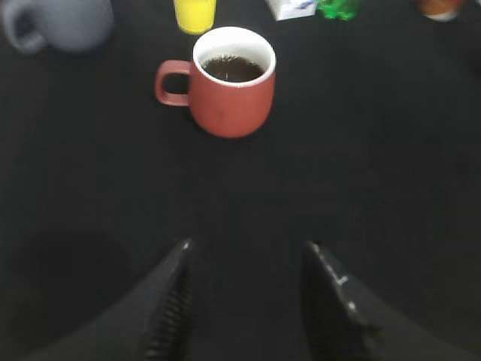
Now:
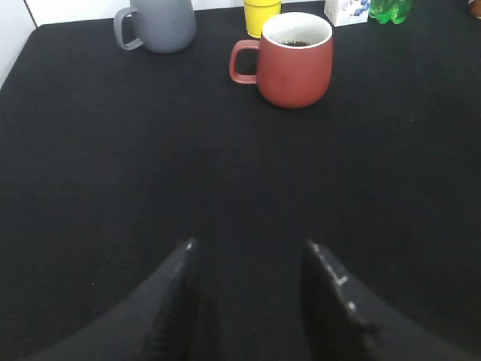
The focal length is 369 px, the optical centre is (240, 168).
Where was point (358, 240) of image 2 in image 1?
[294, 320]
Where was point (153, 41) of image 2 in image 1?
[59, 40]
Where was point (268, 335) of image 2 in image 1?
out of view
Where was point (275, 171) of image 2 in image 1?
[209, 230]
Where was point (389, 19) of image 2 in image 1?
[338, 14]
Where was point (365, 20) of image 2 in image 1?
[312, 13]
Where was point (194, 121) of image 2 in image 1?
[114, 160]
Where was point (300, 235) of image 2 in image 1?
[235, 318]
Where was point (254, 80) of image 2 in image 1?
[186, 102]
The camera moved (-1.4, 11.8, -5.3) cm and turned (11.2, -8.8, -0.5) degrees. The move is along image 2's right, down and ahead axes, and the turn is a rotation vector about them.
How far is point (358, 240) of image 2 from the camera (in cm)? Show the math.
Same point in image 1: (294, 320)
Lens distortion: small
With the camera's turn undone = (294, 320) rotated by (-11.2, 8.8, 0.5) degrees = (362, 422)
Disparity in y = 422 - 240 = 182 px
Pixels from centre = 422 - 168 = 254 px
Depth = (focal length * move down - pixels from centre * move ahead) / disparity = (369 * 11.8 - 254 * (-5.3)) / 182 = (4354.2 - (-1346.2)) / 182 = 5700.4 / 182 = 31.3 cm
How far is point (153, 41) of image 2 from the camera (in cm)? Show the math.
Same point in image 1: (59, 40)
Lens distortion: small
With the camera's turn undone = (59, 40) rotated by (-11.2, 8.8, 0.5) degrees = (132, 120)
Disparity in y = 120 - 41 = 79 px
Pixels from centre = 120 - 168 = -48 px
Depth = (focal length * move down - pixels from centre * move ahead) / disparity = (369 * 11.8 - (-48) * (-5.3)) / 79 = (4354.2 - 254.4) / 79 = 4099.8 / 79 = 51.9 cm
